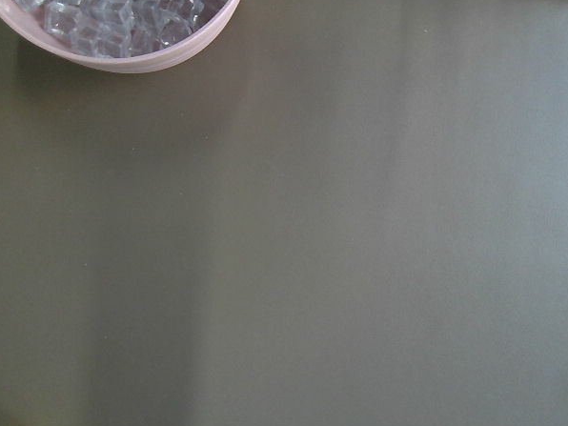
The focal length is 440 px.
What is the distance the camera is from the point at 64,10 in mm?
342

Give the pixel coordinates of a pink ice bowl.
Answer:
[152, 60]

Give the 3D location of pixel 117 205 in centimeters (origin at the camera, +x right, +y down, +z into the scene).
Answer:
(-14.5, -0.7, 38.5)

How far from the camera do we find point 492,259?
39.7 cm

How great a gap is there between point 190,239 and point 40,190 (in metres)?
0.136

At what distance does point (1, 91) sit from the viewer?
0.386m

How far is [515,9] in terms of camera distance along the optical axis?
409mm

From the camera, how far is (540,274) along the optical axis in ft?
1.306

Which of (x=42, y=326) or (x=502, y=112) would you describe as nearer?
(x=42, y=326)

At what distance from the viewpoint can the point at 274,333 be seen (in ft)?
1.263

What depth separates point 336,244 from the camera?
391 mm

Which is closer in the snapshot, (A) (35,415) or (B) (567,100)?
(A) (35,415)

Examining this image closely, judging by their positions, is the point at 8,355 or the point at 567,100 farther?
the point at 567,100

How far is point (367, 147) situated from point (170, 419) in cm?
29.4

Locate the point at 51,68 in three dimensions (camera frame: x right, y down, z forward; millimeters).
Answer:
(-204, -127, 389)

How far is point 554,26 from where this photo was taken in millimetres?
410

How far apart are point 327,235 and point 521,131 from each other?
204 millimetres

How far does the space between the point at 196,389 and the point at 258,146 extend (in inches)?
8.60
